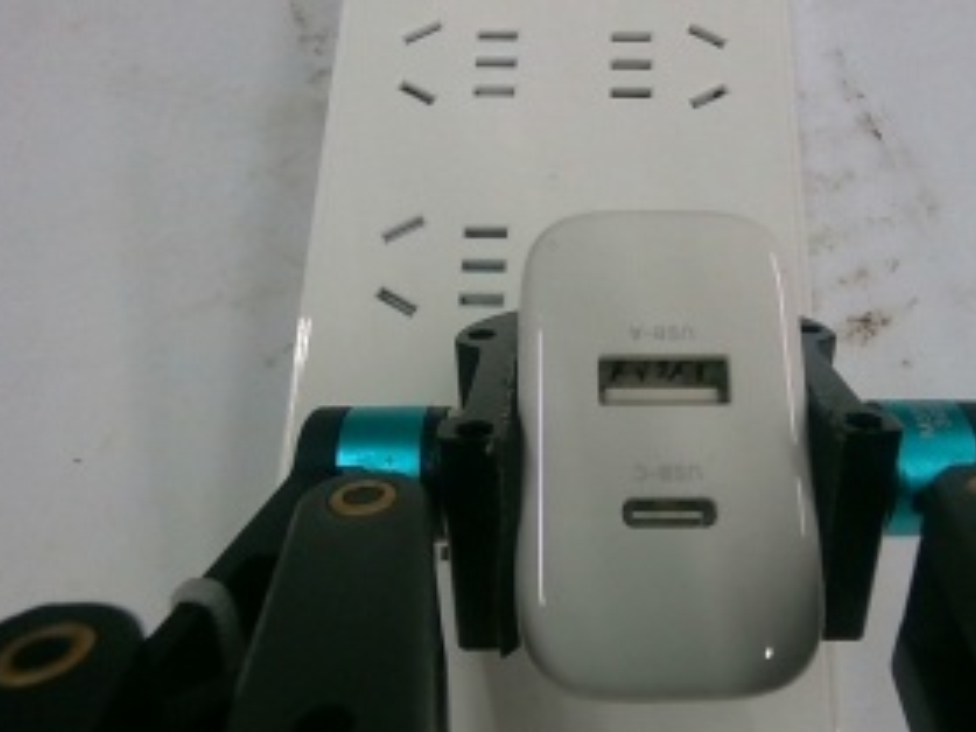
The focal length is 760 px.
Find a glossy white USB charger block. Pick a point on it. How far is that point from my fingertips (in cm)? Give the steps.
Where the fingertips would meet: pixel (637, 463), depth ≈ 11.2 cm
Glossy white USB charger block: pixel (669, 464), depth ≈ 9.2 cm
Ahead = object depth - fingertip depth = 9.2 - 11.2 = -2.0 cm
Right of the fingertips ≈ 0.2 cm
Down from the fingertips ≈ -0.1 cm
Straight-line distance = √(ahead² + right² + down²) = √((-2.0)² + 0.2² + (-0.1)²) = 2.0 cm
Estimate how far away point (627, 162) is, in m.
0.134
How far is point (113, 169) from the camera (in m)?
0.168
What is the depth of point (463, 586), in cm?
8.9
